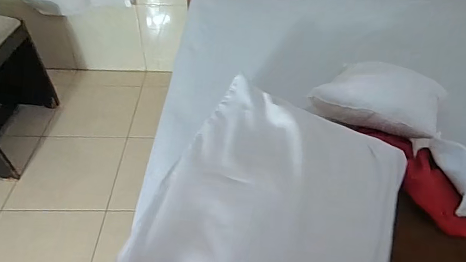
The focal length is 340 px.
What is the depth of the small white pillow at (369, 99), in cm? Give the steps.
Endpoints: (309, 92), (436, 121)
True span ≈ 31.8 cm
Apparent span = √((436 − 309)² + (121 − 92)²) = 130 px
Depth = focal length × true span / apparent span = 340 × 31.8 / 130 = 83.2 cm
